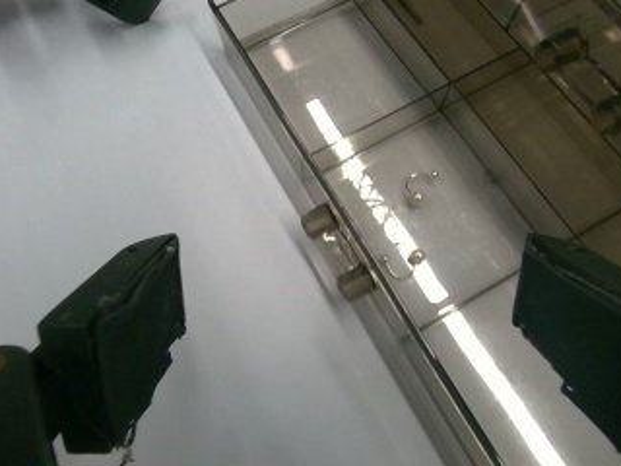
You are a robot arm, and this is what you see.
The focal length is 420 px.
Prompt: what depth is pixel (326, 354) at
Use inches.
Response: about 5.9 in

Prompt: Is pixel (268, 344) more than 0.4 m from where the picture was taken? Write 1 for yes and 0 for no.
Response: 0

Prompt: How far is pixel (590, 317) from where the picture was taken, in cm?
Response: about 7.2 cm

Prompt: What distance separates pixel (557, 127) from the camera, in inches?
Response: about 6.9 in

